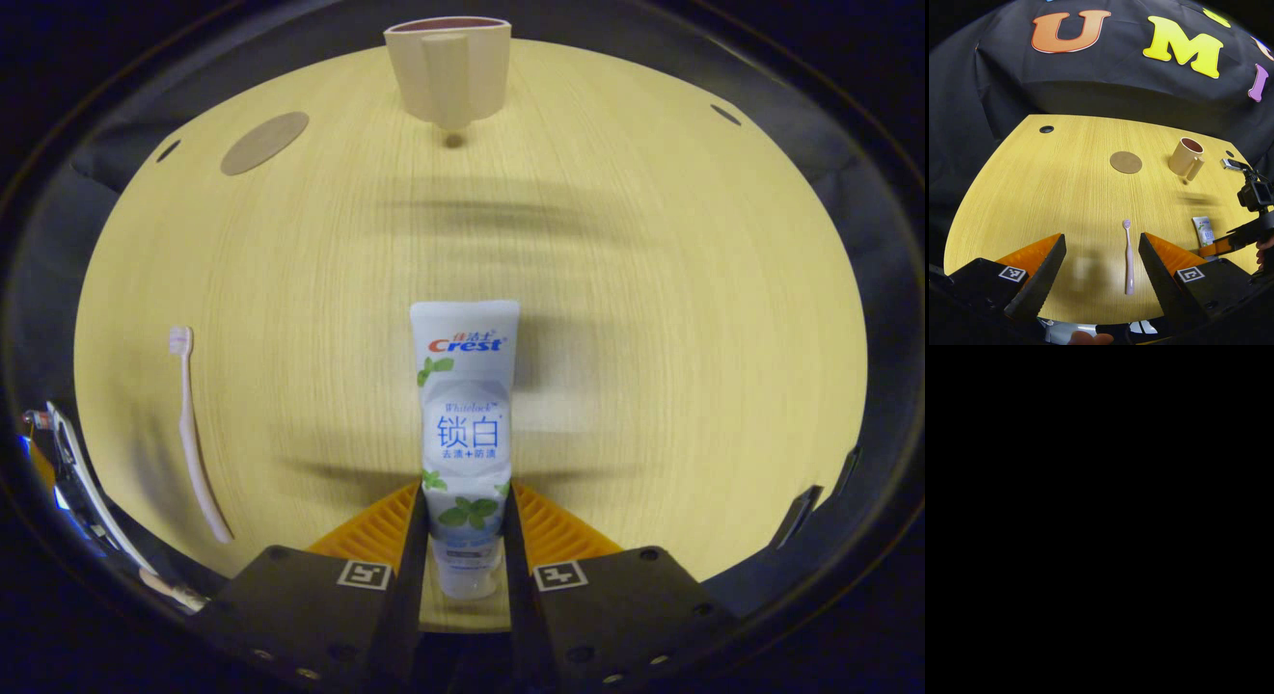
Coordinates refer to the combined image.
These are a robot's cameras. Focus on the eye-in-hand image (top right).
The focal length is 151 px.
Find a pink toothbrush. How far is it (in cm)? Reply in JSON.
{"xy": [1128, 256], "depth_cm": 19.3}
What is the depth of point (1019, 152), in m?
0.329
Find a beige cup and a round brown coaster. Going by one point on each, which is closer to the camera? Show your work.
Beige cup: pixel (1185, 158), depth ~ 29.9 cm
Round brown coaster: pixel (1126, 162), depth ~ 34.3 cm
Compare the depths: 29.9 < 34.3
Closer to the camera: beige cup
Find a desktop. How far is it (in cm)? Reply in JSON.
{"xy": [1069, 182], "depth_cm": 28.6}
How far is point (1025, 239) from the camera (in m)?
0.192
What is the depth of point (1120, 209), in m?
0.255
